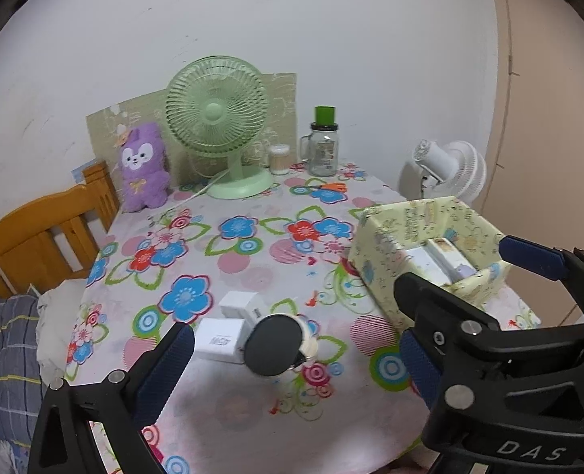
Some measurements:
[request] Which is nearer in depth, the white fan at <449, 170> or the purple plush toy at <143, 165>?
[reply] purple plush toy
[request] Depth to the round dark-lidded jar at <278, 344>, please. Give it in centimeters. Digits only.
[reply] 23.3
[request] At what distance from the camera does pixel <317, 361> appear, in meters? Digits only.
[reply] 0.245
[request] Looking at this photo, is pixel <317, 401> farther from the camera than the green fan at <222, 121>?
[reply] no
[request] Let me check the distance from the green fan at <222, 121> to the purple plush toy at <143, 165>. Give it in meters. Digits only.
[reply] 0.246
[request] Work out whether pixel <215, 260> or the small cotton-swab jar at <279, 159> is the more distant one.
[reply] small cotton-swab jar at <279, 159>
